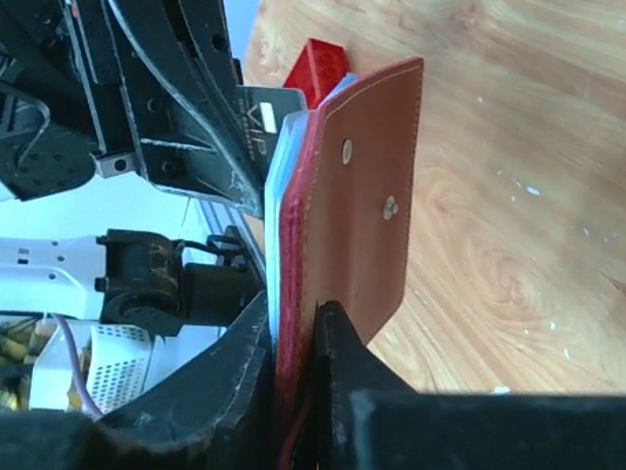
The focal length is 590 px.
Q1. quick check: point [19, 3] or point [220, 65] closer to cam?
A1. point [220, 65]

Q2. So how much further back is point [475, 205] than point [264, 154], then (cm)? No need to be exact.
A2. 8 cm

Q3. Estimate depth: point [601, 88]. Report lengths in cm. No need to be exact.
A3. 26 cm

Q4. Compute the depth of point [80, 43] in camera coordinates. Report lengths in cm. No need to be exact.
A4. 27 cm

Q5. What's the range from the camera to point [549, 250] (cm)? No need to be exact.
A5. 27 cm

